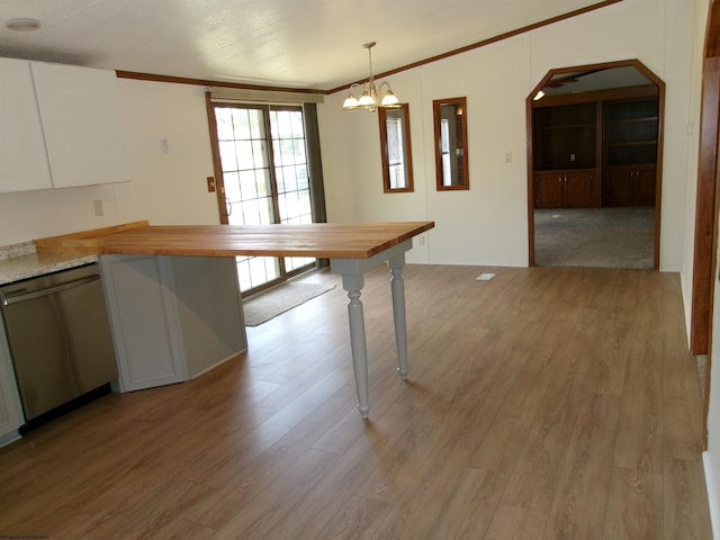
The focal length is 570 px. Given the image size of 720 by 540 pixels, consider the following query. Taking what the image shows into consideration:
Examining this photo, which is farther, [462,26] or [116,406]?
[462,26]

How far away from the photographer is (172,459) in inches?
110

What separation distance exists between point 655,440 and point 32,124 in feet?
12.3

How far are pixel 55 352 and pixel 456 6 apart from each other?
3.71m

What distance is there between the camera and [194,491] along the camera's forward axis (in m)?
2.51

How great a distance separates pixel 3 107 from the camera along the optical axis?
3209 mm

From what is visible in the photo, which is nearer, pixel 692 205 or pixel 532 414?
pixel 532 414

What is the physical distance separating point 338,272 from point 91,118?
6.85ft

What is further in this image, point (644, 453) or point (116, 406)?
point (116, 406)

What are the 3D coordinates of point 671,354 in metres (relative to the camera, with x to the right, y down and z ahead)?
(1.95, 0.53, 3.57)

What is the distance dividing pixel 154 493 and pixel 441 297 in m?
3.38

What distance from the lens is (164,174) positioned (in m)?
4.79

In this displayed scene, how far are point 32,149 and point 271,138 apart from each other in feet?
9.86

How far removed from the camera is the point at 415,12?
4.33 metres

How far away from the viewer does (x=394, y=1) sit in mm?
3928

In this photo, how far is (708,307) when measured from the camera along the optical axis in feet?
10.8

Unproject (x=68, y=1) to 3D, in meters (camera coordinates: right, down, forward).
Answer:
(-1.45, -1.34, 2.83)

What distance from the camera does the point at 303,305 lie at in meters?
5.46

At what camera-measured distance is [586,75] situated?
9.77 m

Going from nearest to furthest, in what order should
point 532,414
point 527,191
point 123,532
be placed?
1. point 123,532
2. point 532,414
3. point 527,191

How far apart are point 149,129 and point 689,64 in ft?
15.7

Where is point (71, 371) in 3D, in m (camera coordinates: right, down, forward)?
(-1.67, 0.59, 3.30)

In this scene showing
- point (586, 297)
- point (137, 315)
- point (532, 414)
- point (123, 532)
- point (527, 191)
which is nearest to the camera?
point (123, 532)
